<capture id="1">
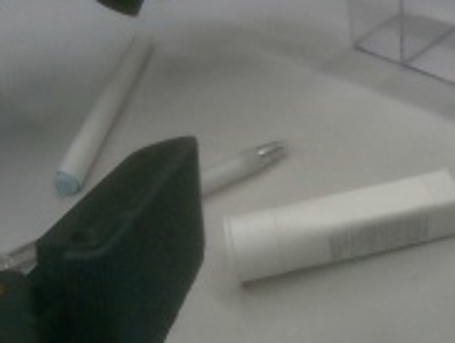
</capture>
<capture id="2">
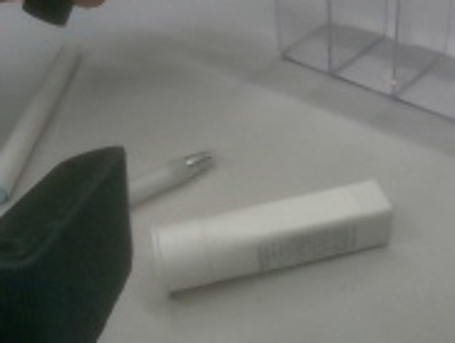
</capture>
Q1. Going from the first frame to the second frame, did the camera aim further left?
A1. no

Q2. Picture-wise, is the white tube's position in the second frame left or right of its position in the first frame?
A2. left

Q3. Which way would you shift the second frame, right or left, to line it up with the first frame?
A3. right

